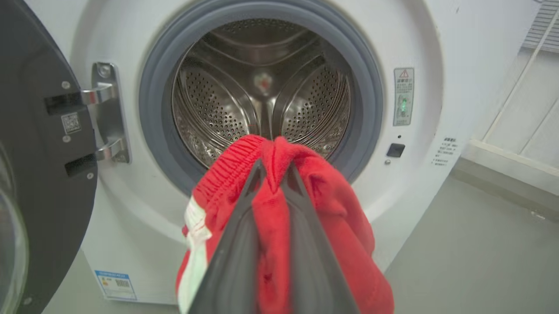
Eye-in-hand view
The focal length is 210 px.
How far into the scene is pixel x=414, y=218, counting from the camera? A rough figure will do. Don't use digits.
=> Fifteen inches
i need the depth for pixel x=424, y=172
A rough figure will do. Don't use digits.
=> Thirteen inches
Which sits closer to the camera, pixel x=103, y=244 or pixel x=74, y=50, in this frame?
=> Pixel x=74, y=50
